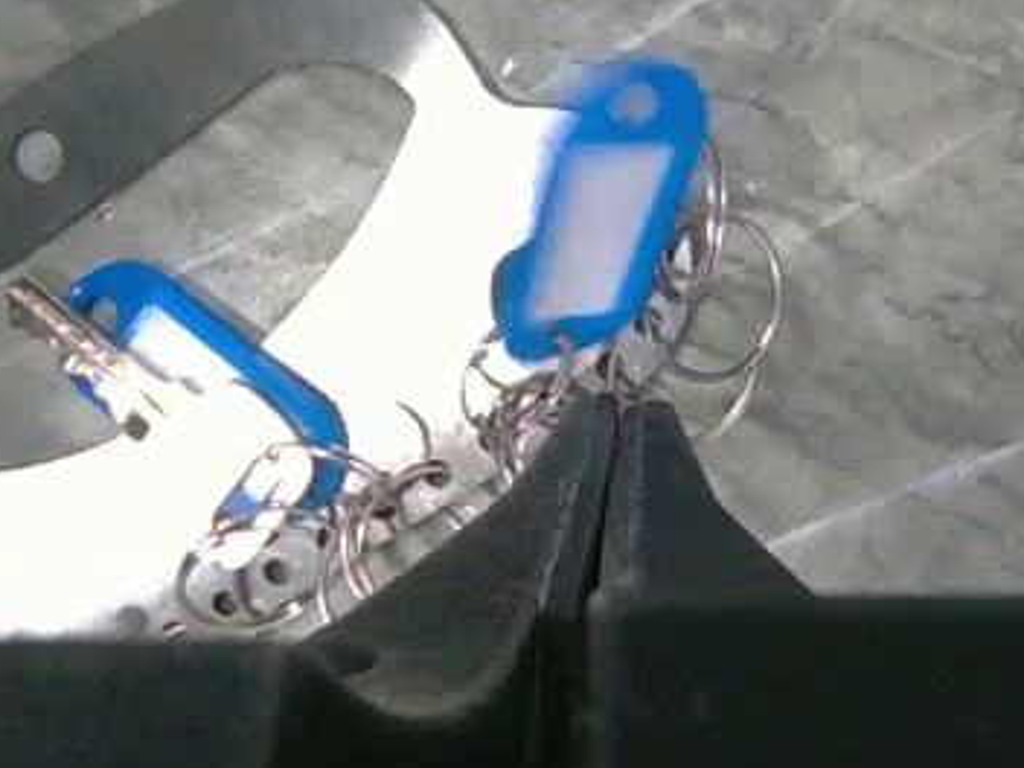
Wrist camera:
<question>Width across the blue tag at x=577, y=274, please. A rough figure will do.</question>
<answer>Probably around 2 centimetres.</answer>
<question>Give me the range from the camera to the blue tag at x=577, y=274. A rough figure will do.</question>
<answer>18 centimetres from the camera.</answer>
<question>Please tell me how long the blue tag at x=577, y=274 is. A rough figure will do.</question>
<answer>close to 4 centimetres</answer>
